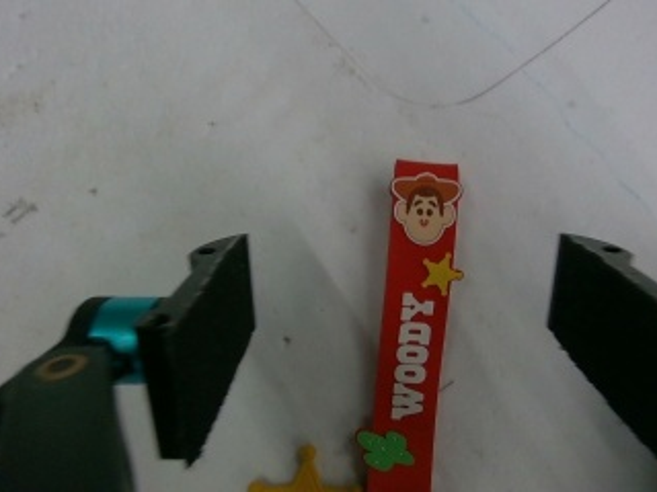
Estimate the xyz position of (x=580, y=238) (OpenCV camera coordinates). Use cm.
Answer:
(5.2, -0.2, 8.9)

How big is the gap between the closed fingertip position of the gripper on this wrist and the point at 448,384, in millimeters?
35

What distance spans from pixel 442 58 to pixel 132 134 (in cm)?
9.1

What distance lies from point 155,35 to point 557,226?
0.13 metres

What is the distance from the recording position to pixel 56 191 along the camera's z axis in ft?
0.42

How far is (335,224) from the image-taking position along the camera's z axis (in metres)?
0.12

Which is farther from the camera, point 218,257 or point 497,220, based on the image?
point 497,220

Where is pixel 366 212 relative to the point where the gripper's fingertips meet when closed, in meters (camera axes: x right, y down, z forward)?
(-0.005, -0.016, 0.012)

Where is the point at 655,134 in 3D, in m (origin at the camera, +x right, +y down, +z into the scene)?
(0.093, -0.032, 0.121)

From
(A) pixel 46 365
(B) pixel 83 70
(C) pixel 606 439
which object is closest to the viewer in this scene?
(A) pixel 46 365

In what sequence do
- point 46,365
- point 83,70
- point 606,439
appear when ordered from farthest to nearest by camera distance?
1. point 83,70
2. point 606,439
3. point 46,365

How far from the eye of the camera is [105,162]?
129mm

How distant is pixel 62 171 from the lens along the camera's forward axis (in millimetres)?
130

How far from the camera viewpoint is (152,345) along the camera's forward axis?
0.06 meters

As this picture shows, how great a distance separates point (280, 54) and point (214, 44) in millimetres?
19

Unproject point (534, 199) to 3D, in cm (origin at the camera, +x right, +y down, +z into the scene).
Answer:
(5.8, -1.3, 12.1)

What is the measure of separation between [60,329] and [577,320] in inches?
5.04

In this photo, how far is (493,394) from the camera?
11.6 cm

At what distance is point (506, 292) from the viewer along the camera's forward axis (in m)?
0.12

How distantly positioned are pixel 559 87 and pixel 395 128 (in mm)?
49

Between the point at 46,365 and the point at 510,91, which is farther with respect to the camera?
the point at 510,91

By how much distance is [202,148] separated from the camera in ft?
0.42

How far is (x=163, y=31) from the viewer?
0.13m

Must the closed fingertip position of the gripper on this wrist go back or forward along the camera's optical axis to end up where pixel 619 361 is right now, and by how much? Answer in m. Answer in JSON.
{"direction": "back", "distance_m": 0.038}

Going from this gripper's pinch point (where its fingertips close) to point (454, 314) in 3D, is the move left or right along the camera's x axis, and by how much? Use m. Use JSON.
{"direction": "right", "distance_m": 0.019}
